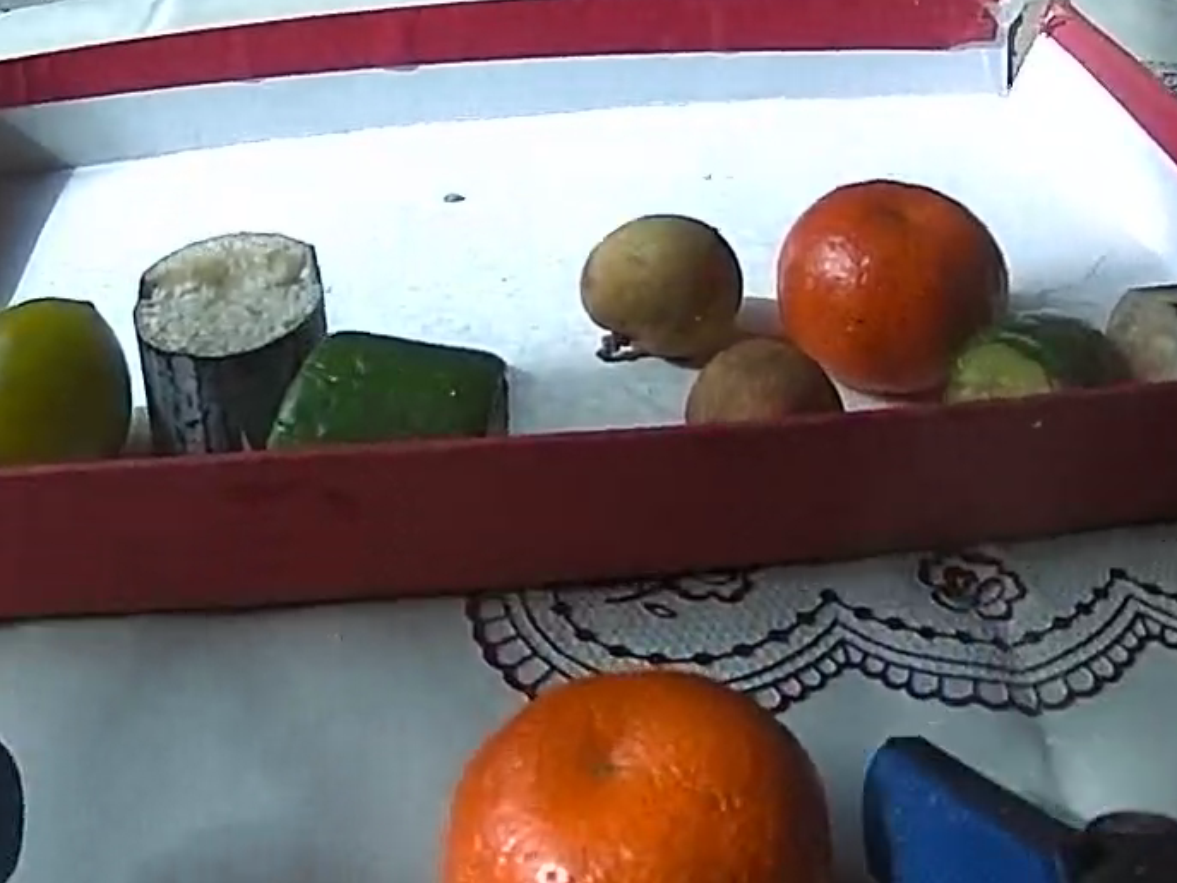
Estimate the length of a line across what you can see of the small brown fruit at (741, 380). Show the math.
Actual span ≈ 2.3 cm
Opposite edges: (692, 384), (827, 373)
Apparent span = √((827 - 692)² + (384 - 373)²) = 135 px
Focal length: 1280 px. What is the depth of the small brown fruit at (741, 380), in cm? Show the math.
Depth = focal length × actual span / apparent span = 1280 × 2.3 / 135 = 21.8 cm
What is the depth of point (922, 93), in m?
0.340
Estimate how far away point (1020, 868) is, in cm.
10.0
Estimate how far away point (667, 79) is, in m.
0.338
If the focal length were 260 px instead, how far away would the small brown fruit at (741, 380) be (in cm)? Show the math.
Depth = focal length × actual span / apparent span = 260 × 2.3 / 135 = 4.4 cm
